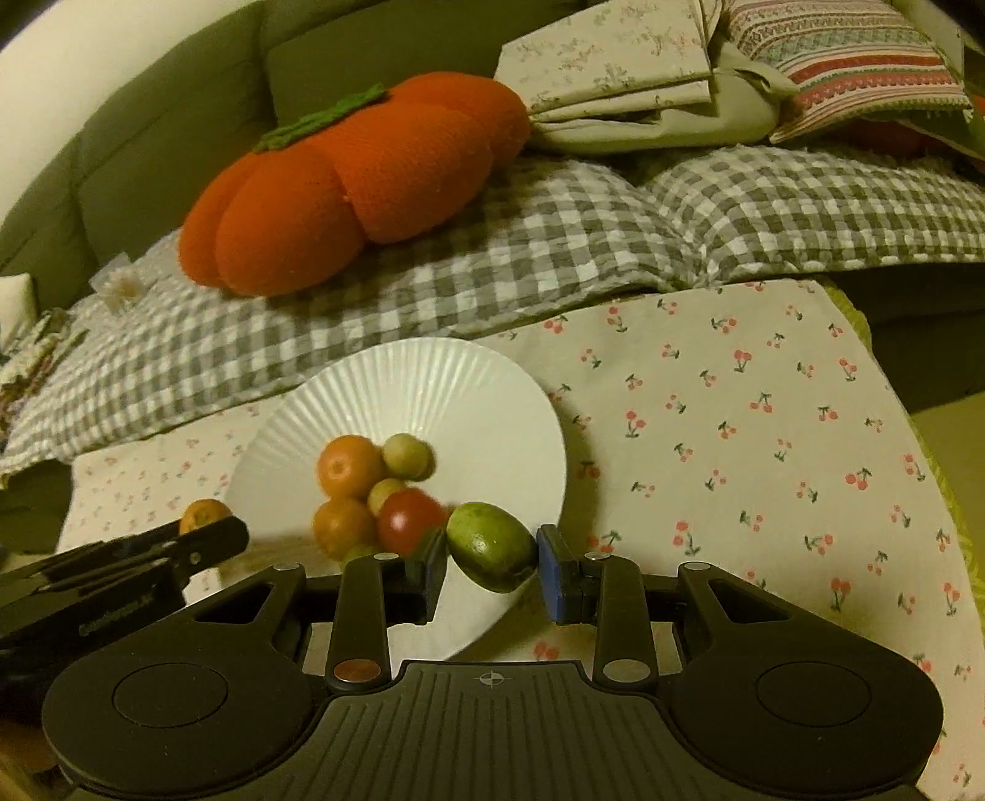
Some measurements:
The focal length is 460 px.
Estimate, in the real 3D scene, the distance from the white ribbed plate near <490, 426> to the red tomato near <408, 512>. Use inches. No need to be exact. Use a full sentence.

The white ribbed plate near <490, 426> and the red tomato near <408, 512> sit about 3 inches from each other.

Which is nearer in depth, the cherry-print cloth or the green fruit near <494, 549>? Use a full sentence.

In this photo, of the cherry-print cloth and the green fruit near <494, 549>, the one closer to the camera is the green fruit.

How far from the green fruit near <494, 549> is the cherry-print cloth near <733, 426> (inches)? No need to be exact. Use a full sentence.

The green fruit near <494, 549> lies at a distance from the cherry-print cloth near <733, 426> of about 7 inches.

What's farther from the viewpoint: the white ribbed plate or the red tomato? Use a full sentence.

Of the white ribbed plate and the red tomato, the more distant from the viewpoint is the white ribbed plate.

